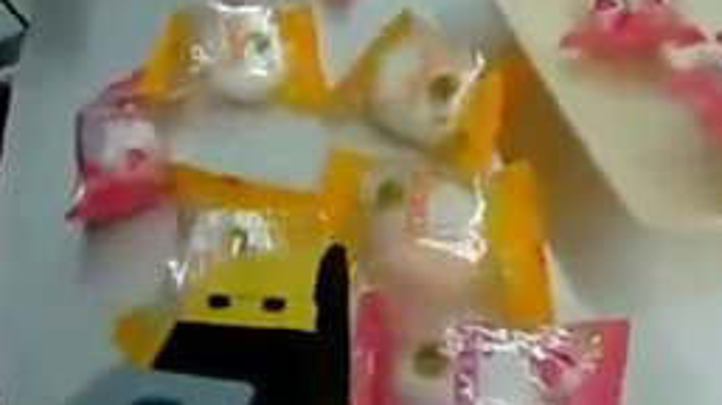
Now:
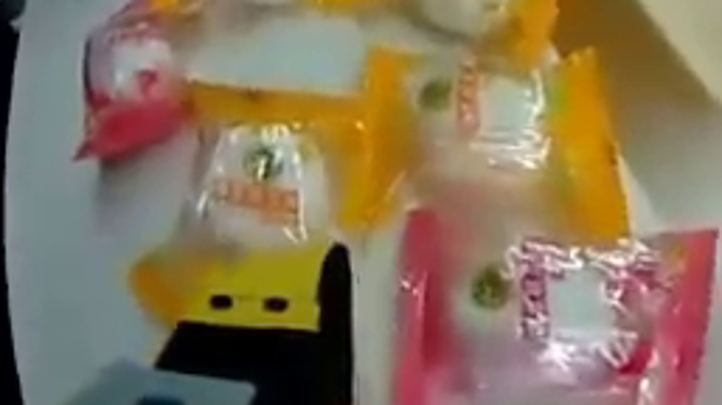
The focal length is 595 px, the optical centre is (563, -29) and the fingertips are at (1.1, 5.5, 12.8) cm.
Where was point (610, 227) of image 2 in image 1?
[536, 315]
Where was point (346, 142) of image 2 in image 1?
[311, 230]
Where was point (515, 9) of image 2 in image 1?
[462, 123]
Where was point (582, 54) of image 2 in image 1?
[519, 166]
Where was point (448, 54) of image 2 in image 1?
[402, 160]
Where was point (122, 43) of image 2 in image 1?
[112, 122]
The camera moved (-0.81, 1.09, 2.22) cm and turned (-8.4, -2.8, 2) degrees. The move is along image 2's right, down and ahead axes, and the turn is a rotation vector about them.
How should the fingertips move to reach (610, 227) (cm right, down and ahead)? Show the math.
Same point in image 1: (536, 315)
Lens distortion: too large to triangulate
Depth by eye ≈ 12.0 cm
Right of the camera ≈ 1.0 cm
Down from the camera ≈ 5.6 cm
Offset = (right, down, depth) − fingertips = (1.0, 5.6, 12.0) − (1.1, 5.5, 12.8) = (-0.1, 0.1, -0.8) cm
Would closing now pinch that exact spot? yes
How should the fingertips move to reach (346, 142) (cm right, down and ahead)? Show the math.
Same point in image 1: (311, 230)
Lens distortion: too large to triangulate
Depth by eye ≈ 13.5 cm
Right of the camera ≈ -5.3 cm
Down from the camera ≈ 4.2 cm
Offset = (right, down, depth) − fingertips = (-5.3, 4.2, 13.5) − (1.1, 5.5, 12.8) = (-6.4, -1.3, 0.7) cm
Would closing now pinch that exact spot? no
